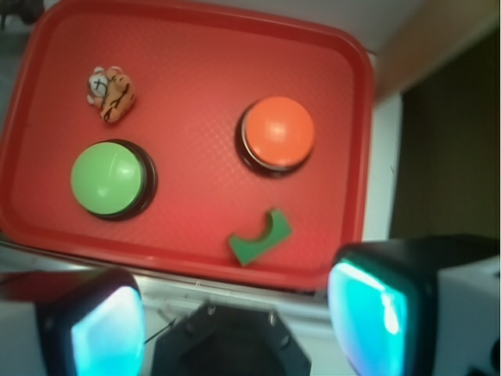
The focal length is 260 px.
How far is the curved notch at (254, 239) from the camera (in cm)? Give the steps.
True size ≈ 6.6 cm
Opposite edges: (234, 254), (286, 219)
Apparent size = √((286 − 234)² + (254 − 219)²) = 63 px
Depth = focal length × true size / apparent size = 260 × 6.6 / 63 = 27.2 cm
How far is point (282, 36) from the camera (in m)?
0.301
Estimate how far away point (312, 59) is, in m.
0.305
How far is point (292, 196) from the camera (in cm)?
28.9
